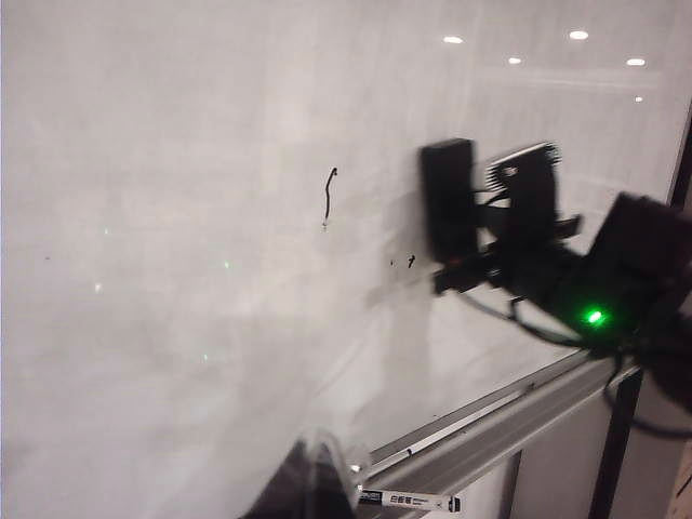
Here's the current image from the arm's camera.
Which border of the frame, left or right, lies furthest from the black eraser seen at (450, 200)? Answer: left
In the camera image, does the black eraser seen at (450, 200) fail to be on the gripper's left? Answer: yes
